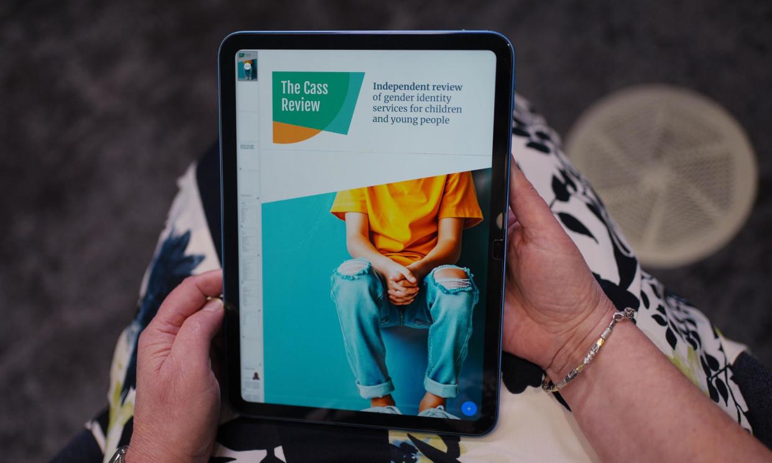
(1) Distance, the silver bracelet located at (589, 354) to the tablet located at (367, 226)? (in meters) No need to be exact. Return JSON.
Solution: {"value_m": 0.15}
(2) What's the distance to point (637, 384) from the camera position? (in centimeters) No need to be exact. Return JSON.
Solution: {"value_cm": 32}
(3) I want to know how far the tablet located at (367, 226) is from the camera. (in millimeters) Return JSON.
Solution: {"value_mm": 337}
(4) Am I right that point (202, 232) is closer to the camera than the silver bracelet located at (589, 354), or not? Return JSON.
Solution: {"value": false}
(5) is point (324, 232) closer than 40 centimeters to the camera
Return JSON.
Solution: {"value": true}
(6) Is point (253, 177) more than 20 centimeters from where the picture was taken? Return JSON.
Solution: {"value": true}
